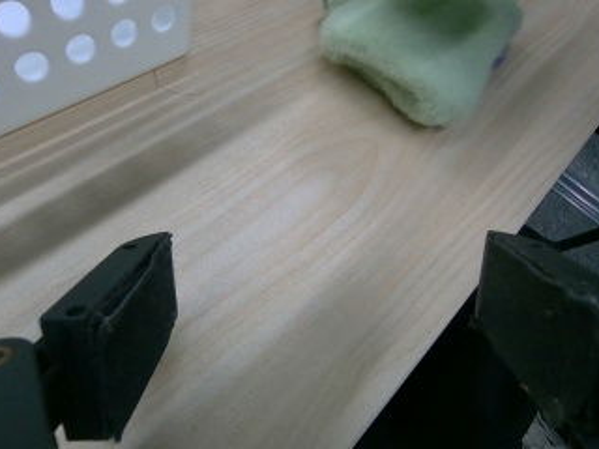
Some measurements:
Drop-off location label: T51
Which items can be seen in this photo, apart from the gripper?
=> a wooden table, a green cloth and a white basket with holes
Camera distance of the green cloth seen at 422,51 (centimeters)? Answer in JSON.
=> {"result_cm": 15.6}
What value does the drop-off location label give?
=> The drop-off location label gives T51.
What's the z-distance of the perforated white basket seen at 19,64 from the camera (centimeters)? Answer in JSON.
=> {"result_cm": 11.1}
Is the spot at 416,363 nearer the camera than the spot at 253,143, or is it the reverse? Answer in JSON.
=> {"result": "spot at 416,363"}
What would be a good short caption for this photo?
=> Robot gripper over a tabletop
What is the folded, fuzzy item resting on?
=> the wooden tabletop
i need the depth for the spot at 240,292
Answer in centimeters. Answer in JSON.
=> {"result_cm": 11.9}
